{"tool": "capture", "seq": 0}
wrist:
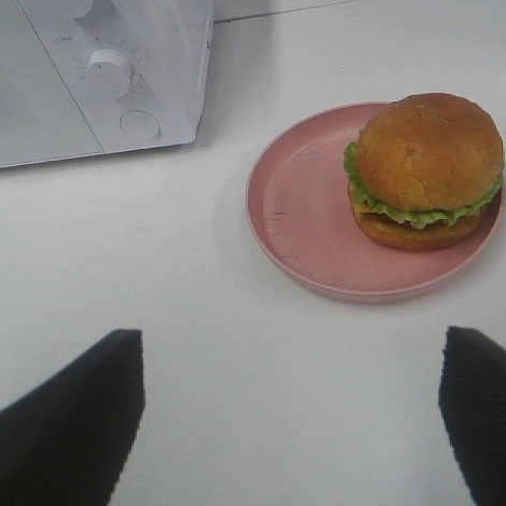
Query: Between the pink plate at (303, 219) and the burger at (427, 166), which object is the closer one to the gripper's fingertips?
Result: the burger
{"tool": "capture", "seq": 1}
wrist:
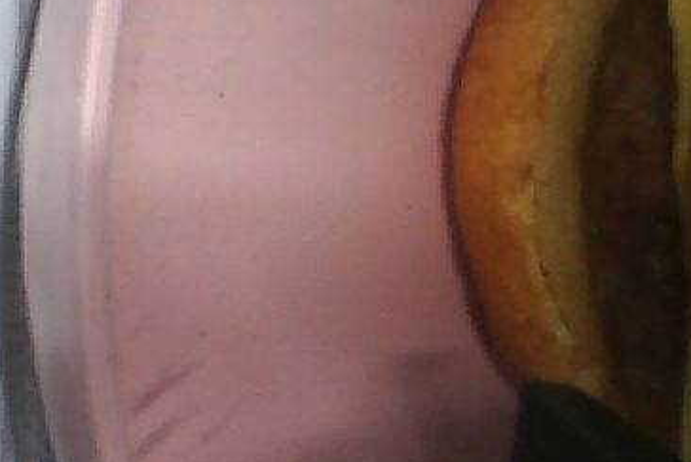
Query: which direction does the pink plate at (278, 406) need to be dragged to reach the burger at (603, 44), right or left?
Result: right
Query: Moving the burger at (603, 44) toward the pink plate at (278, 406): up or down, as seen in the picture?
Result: down
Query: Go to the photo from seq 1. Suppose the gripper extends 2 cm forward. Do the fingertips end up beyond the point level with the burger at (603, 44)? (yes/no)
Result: no
